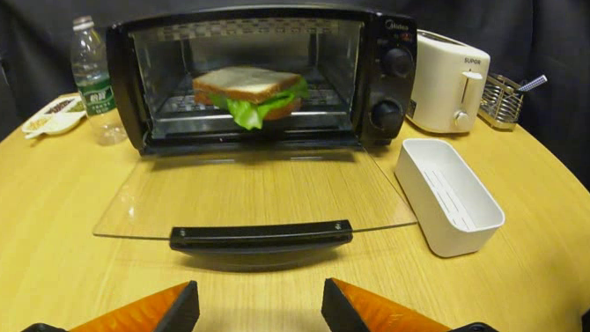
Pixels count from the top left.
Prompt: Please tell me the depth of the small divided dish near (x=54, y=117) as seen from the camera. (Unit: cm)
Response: 38.3 cm.

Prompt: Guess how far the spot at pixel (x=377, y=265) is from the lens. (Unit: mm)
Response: 218 mm.

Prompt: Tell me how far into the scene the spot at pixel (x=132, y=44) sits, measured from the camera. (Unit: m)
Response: 0.226 m.

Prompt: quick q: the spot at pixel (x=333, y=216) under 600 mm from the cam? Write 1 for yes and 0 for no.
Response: 1

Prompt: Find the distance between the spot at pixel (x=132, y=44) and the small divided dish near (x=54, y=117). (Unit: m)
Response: 0.335 m.

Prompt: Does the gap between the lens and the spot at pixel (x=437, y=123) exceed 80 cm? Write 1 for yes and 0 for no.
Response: 0

